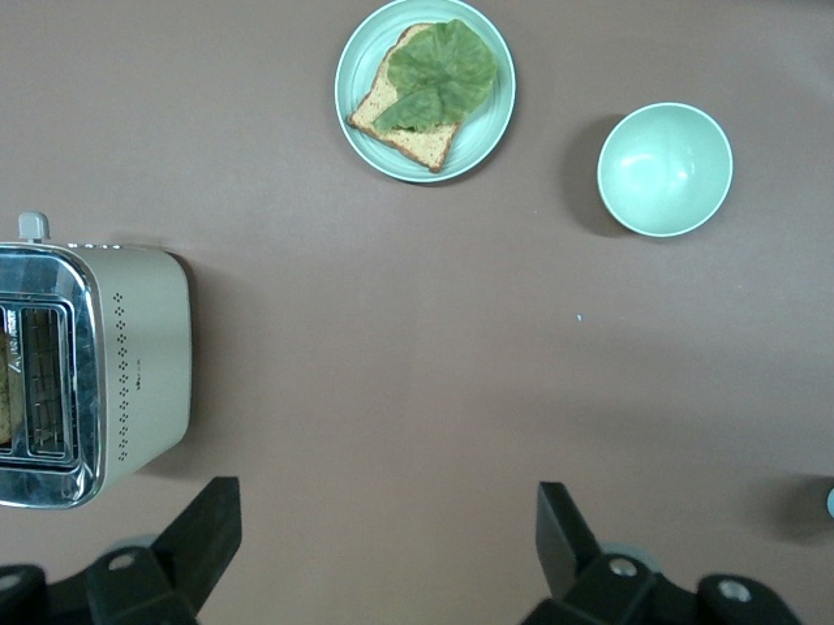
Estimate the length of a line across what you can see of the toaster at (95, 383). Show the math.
Actual size ≈ 24.6 cm
Endpoints: (95, 244), (95, 495)
Apparent size = 495 - 244 = 251 px
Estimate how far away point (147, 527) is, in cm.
66.3
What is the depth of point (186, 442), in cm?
64.6
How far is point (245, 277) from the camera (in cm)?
61.6
